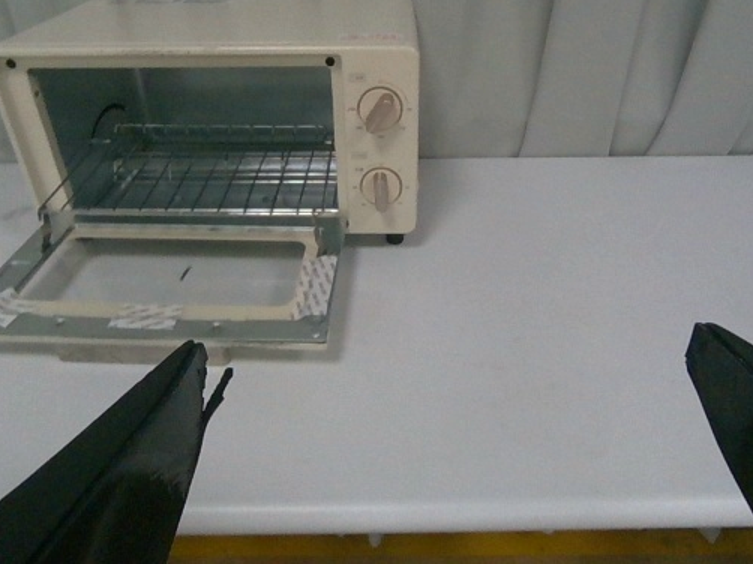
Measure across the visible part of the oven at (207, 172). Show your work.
True size ≈ 34.6 cm
Edge pixels: (24, 172), (416, 172)
Apparent size = 416 - 24 = 392 px
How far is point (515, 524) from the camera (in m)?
0.35
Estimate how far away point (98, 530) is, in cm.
6.8
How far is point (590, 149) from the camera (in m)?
0.71
